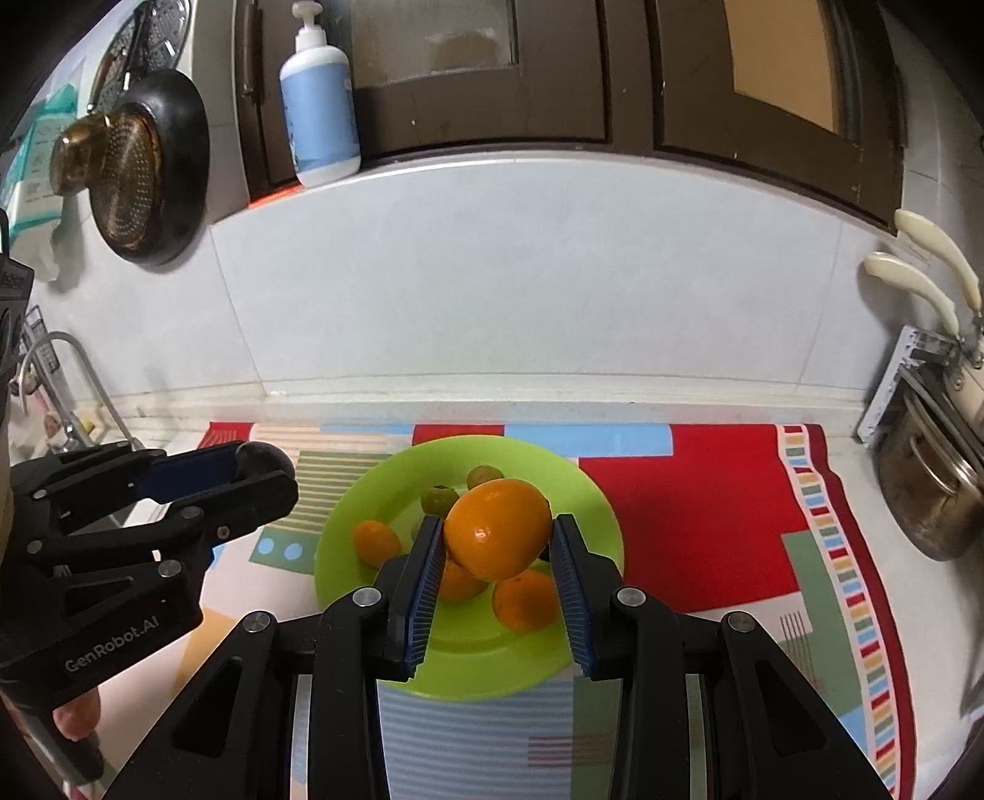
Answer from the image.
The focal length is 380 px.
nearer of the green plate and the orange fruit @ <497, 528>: the orange fruit
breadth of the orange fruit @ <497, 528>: 3.3 centimeters
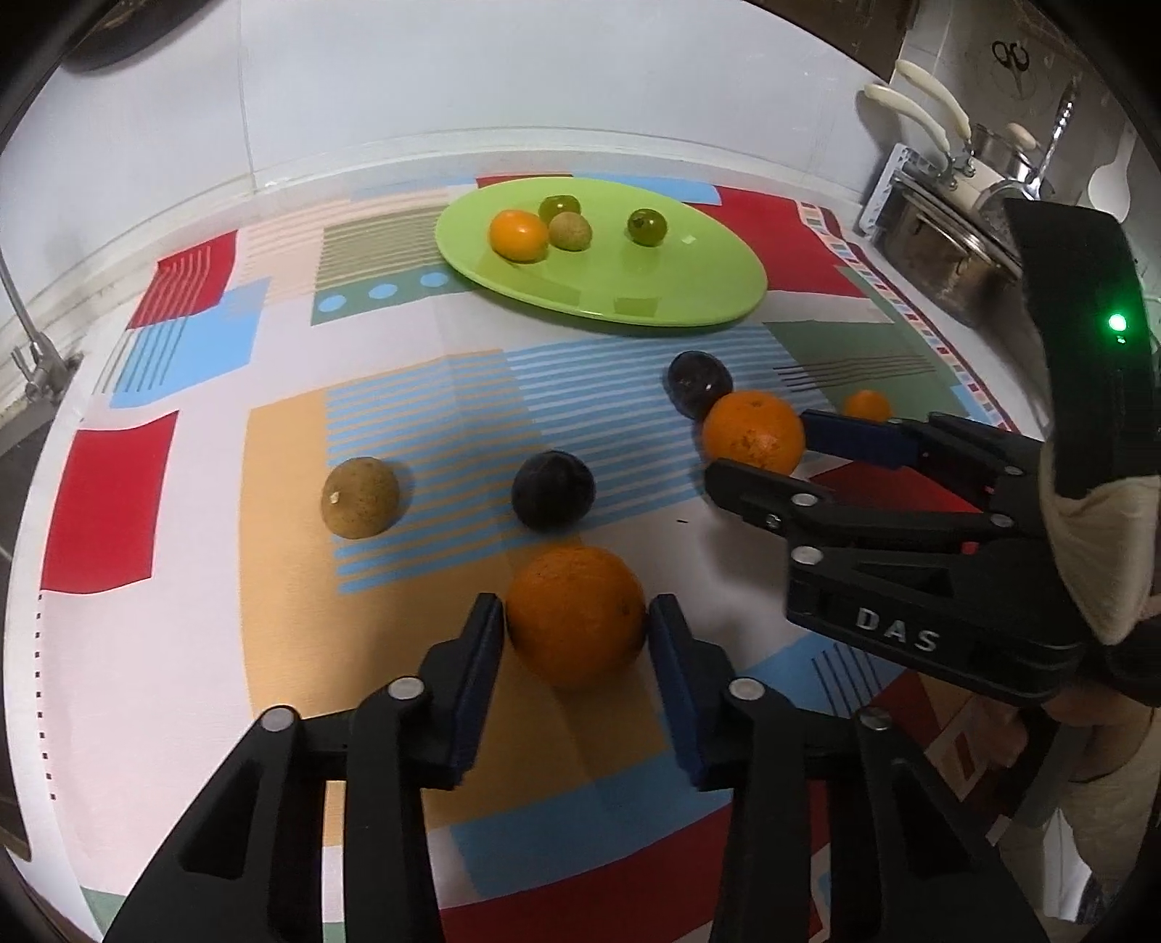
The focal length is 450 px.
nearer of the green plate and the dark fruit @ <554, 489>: the dark fruit
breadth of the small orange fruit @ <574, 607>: 3.6 centimeters
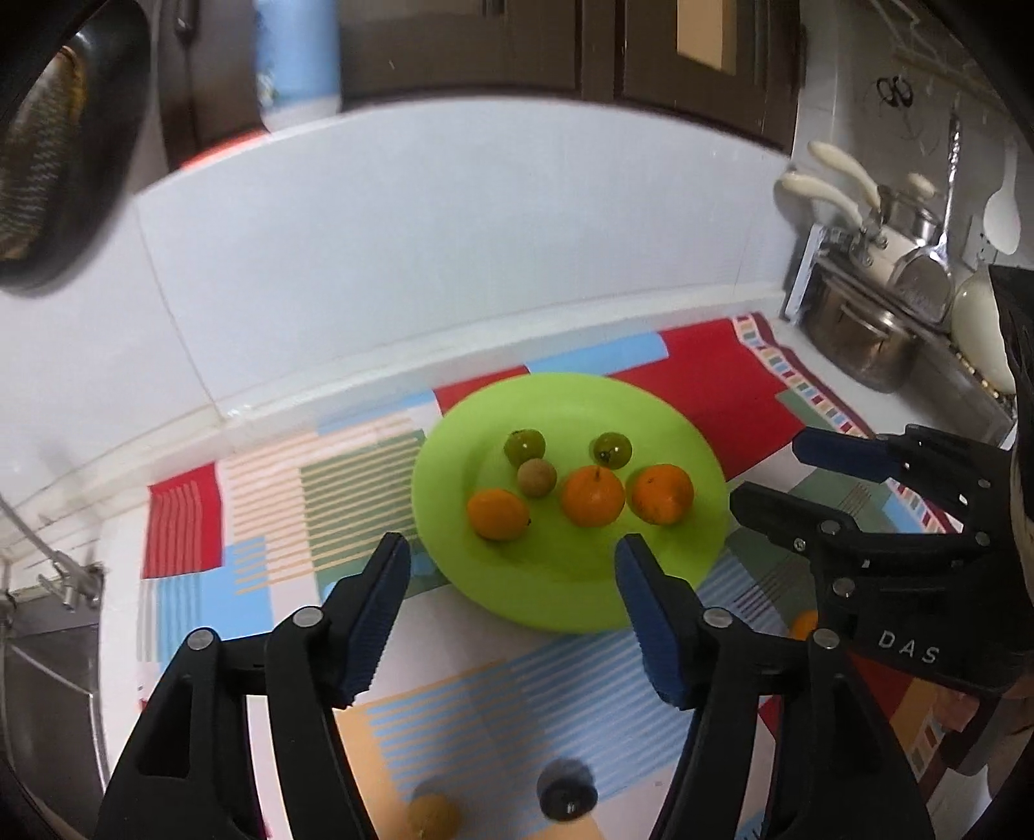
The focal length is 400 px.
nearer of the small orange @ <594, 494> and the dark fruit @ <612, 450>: the small orange
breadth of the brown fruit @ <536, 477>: 2.6 centimeters
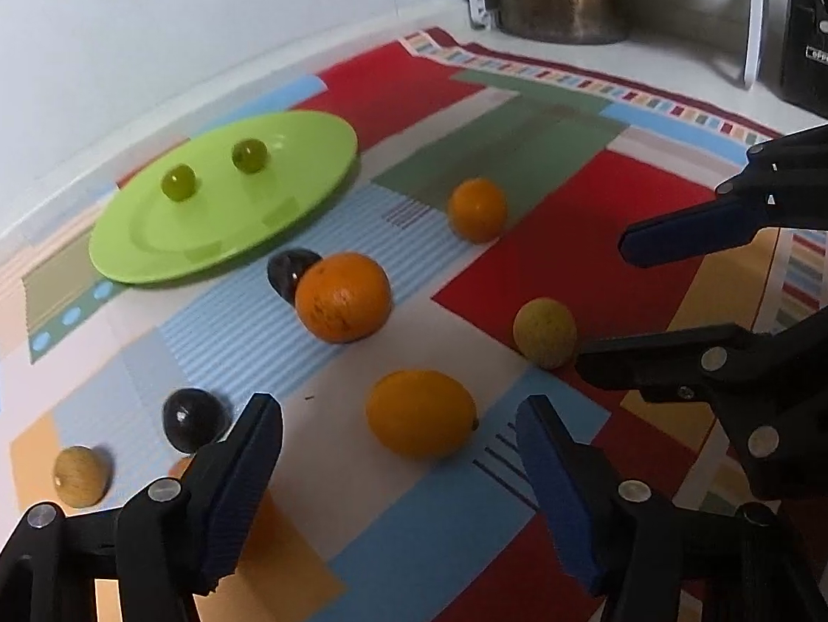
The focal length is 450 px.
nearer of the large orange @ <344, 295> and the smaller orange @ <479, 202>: the large orange
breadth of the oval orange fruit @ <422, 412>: 3.7 centimeters
